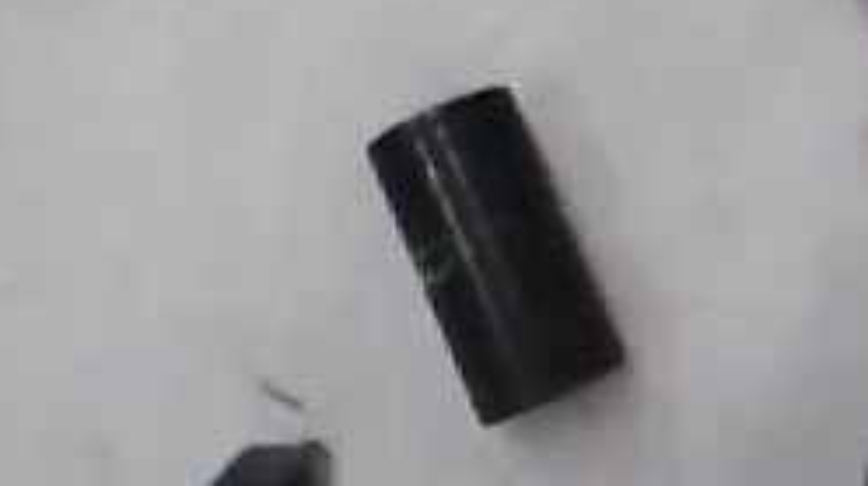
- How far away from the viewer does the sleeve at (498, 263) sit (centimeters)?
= 18.8
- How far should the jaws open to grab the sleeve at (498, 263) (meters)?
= 0.018
